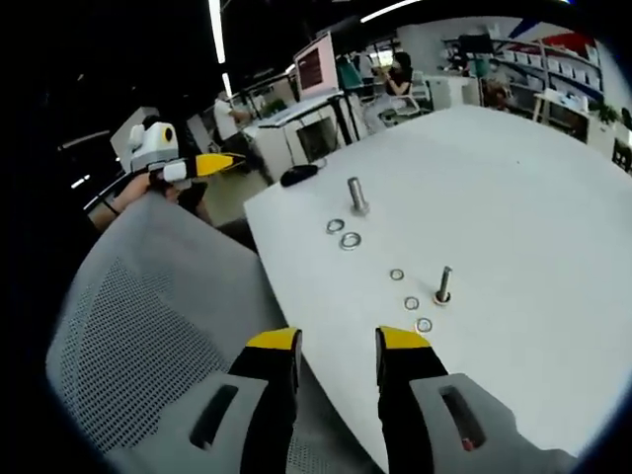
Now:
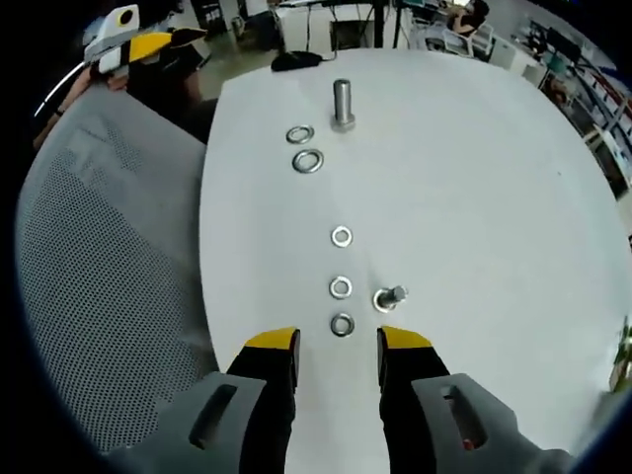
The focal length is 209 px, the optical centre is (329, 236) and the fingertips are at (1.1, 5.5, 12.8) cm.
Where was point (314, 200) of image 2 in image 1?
[367, 262]
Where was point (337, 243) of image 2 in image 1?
[395, 279]
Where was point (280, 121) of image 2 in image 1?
[314, 221]
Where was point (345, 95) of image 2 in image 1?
[357, 188]
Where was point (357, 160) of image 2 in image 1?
[383, 228]
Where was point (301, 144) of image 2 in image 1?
[339, 232]
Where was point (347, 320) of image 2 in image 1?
[426, 319]
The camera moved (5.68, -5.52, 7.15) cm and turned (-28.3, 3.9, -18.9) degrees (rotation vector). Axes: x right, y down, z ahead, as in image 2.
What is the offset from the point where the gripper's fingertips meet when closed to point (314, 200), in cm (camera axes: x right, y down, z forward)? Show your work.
In image 1: (367, 262)
Lens distortion: small
Corrected for the turn = (367, 262) rotated by (28.3, -3.9, 18.9) degrees = (361, 167)
Parallax in x = 361 − 314 = 47 px
Pixels from centre = 361 − 329 = 32 px
Depth = (focal length × move right − pixels from centre × move ahead) / parallax = (209 × 5.68 − 32 × 7.15) / 47 = (1187.12 − 228.8) / 47 = 958.32 / 47 = 20.4 cm
Right of the camera = (x − centre x) × depth / focal length = (314 − 329) × 20.4 / 209 = -1.5 cm
Down from the camera = (y − centre y) × depth / focal length = (200 − 236) × 20.4 / 209 = -3.5 cm
From the fingertips = (right, down, depth) − fingertips = (-1.5, -3.5, 20.4) − (1.1, 5.5, 12.8) = (-2.6, -9.0, 7.6) cm
Would closing now pinch that exact spot? no
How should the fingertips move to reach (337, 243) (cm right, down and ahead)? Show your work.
In image 1: (395, 279)
Lens distortion: too large to triangulate
Depth by eye ≈ 18.3 cm
Right of the camera = (x − centre x) × depth / focal length = (337 − 329) × 18.3 / 209 = 0.7 cm
Down from the camera = (y − centre y) × depth / focal length = (243 − 236) × 18.3 / 209 = 0.6 cm
From the fingertips = (right, down, depth) − fingertips = (0.7, 0.6, 18.3) − (1.1, 5.5, 12.8) = (-0.4, -4.9, 5.5) cm
Would closing now pinch that exact spot? no
